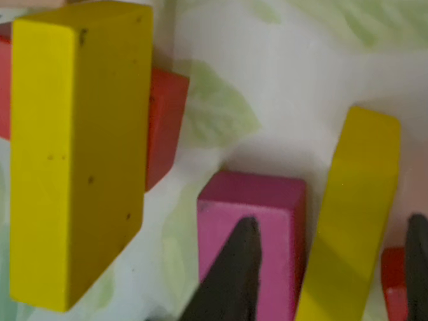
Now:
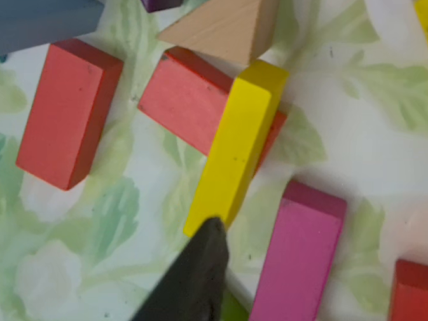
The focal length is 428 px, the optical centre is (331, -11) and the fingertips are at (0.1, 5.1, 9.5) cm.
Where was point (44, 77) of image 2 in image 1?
out of view
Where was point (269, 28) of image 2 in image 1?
out of view
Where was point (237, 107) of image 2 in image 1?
[29, 71]
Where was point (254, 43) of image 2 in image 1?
out of view
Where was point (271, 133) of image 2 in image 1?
[160, 107]
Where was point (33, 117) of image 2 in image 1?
out of view
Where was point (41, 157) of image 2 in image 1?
out of view
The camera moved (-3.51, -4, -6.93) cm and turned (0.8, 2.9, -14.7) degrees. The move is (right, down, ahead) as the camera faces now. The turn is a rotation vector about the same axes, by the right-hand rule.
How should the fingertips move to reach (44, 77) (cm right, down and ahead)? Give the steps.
Match in image 1: out of view, so can't triangulate
Depth ≈ 19.7 cm
Right of the camera ≈ -13.2 cm
Down from the camera ≈ 3.8 cm
Offset = (right, down, depth) − fingertips = (-13.2, 3.8, 19.7) − (0.1, 5.1, 9.5) = (-13.3, -1.3, 10.2) cm
Would the fingertips close on that exact spot? no
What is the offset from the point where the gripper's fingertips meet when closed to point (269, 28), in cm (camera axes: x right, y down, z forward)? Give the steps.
Match in image 1: out of view, so can't triangulate
Depth ≈ 18.7 cm
Right of the camera = (x − centre x) × depth ÷ focal length = (269 − 331) × 18.7 ÷ 428 = -2.7 cm
Down from the camera = (y − centre y) × depth ÷ focal length = (28 − (-11)) × 18.7 ÷ 428 = 1.7 cm
Offset = (right, down, depth) − fingertips = (-2.7, 1.7, 18.7) − (0.1, 5.1, 9.5) = (-2.8, -3.4, 9.2) cm
Would the fingertips close on that exact spot? no
